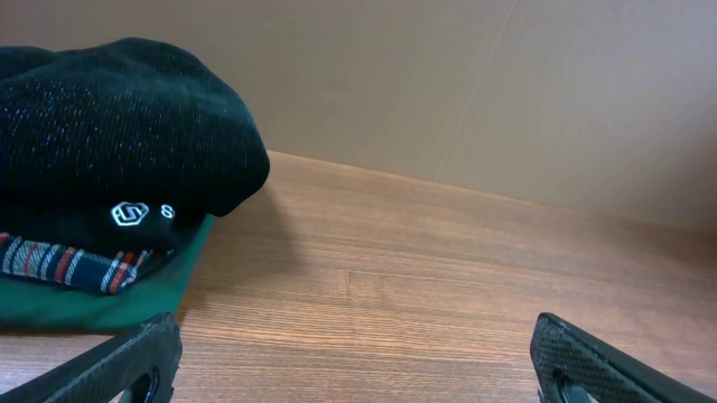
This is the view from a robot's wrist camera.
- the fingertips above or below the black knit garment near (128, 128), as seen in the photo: below
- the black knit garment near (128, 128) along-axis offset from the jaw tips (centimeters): 17.4
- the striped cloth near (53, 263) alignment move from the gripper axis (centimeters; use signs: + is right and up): -20.6, -7.2
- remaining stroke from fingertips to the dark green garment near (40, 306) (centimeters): 11.6
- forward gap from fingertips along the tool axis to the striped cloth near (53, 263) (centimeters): 12.8
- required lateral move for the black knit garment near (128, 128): left
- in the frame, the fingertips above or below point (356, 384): above
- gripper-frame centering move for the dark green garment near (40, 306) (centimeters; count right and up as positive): -21.5, -9.8
